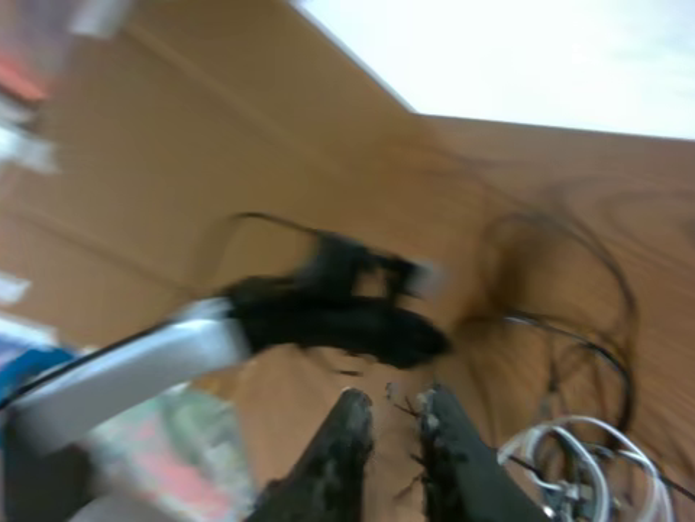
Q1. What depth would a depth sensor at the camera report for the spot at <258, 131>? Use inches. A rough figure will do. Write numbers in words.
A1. thirty-nine inches

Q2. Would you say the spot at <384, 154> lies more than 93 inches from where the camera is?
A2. no

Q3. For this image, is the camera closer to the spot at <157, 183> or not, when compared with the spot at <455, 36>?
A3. no

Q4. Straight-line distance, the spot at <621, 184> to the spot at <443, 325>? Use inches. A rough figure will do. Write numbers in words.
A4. twelve inches

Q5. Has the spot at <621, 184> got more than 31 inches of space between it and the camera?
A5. no

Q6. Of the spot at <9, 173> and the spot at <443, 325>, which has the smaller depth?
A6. the spot at <443, 325>

